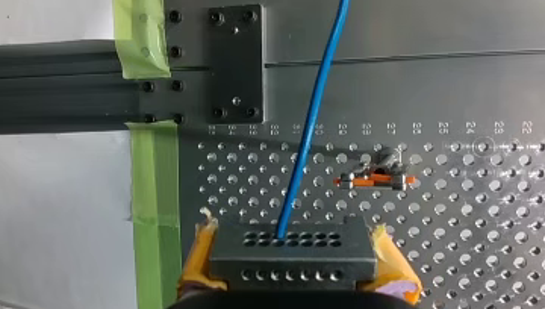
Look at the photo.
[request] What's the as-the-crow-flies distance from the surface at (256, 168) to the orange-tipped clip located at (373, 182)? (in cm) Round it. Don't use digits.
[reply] Twenty centimetres
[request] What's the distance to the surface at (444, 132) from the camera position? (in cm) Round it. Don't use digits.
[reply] Thirty-six centimetres
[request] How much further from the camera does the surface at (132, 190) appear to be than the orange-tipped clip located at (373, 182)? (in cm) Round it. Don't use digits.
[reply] Twenty-two centimetres
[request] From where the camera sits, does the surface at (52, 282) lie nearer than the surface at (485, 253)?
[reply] No
